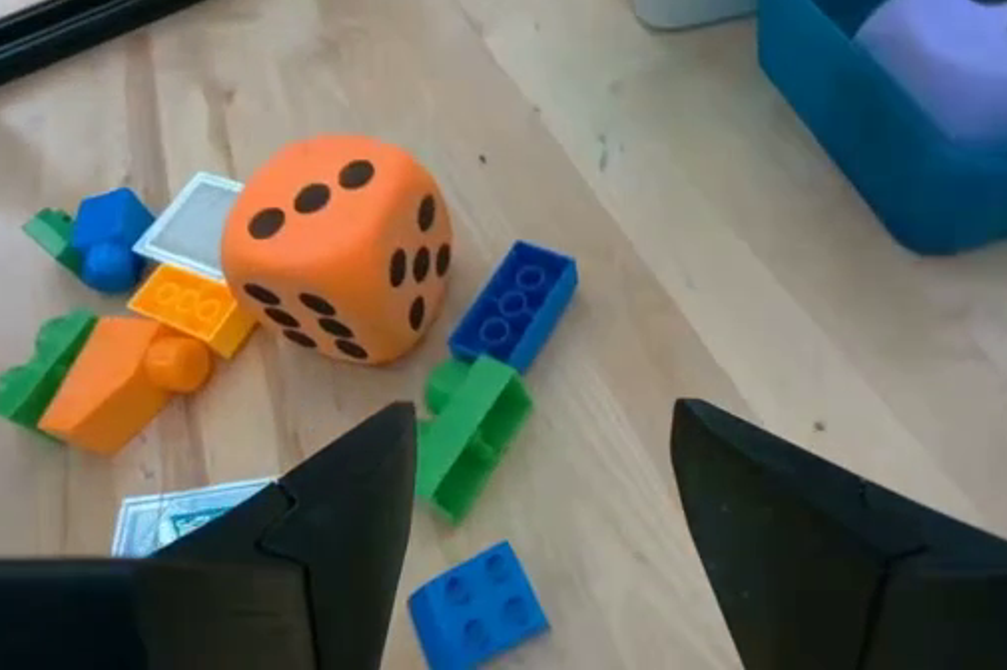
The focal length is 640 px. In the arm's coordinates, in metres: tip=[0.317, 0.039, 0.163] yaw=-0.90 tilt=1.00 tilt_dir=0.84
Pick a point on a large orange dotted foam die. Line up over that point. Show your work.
Large orange dotted foam die: at (337, 250)
Going straight down, the gripper lands at: (621, 609)
Offset right in the image ~ -0.088 m
Offset up in the image ~ 0.119 m
Image right, in the arm's axes = (cos(yaw), sin(yaw)) = (cos(-0.90), sin(-0.90)) = (0.622, -0.783)
Image up, in the arm's axes = (-sin(yaw), cos(yaw)) = (0.783, 0.622)
Move = offset right * image right + offset up * image up = -0.088 * (0.622, -0.783) + 0.119 * (0.783, 0.622) = (0.038, 0.143) m
New position = tip + move = (0.317, 0.039) + (0.038, 0.143) = (0.355, 0.182) m
Distance to move = sqrt(0.038**2 + 0.143**2) = 0.148 m
Lined up to begin with (within 0.02 m)? 0.148 >= 0.02, so no
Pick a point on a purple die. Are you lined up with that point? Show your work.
Purple die: at (988, 38)
Going straight down, the gripper lands at: (621, 609)
Offset right in the image ~ 0.167 m
Offset up in the image ~ 0.177 m
Image right, in the arm's axes = (cos(yaw), sin(yaw)) = (cos(-0.90), sin(-0.90)) = (0.622, -0.783)
Image up, in the arm's axes = (-sin(yaw), cos(yaw)) = (0.783, 0.622)
Move = offset right * image right + offset up * image up = 0.167 * (0.622, -0.783) + 0.177 * (0.783, 0.622) = (0.242, -0.021) m
New position = tip + move = (0.317, 0.039) + (0.242, -0.021) = (0.559, 0.018) m
Distance to move = sqrt(0.242**2 + (-0.021)**2) = 0.243 m
Lined up (within 0.02 m)? 0.243 >= 0.02, so no
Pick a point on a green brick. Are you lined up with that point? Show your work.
Green brick: at (26, 387)
Going straight down, the gripper lands at: (621, 609)
Offset right in the image ~ -0.269 m
Offset up in the image ~ 0.103 m
Image right, in the arm's axes = (cos(yaw), sin(yaw)) = (cos(-0.90), sin(-0.90)) = (0.622, -0.783)
Image up, in the arm's axes = (-sin(yaw), cos(yaw)) = (0.783, 0.622)
Move = offset right * image right + offset up * image up = -0.269 * (0.622, -0.783) + 0.103 * (0.783, 0.622) = (-0.087, 0.275) m
New position = tip + move = (0.317, 0.039) + (-0.087, 0.275) = (0.230, 0.314) m
Distance to move = sqrt((-0.087)**2 + 0.275**2) = 0.288 m
Lined up (within 0.02 m)? 0.288 >= 0.02, so no
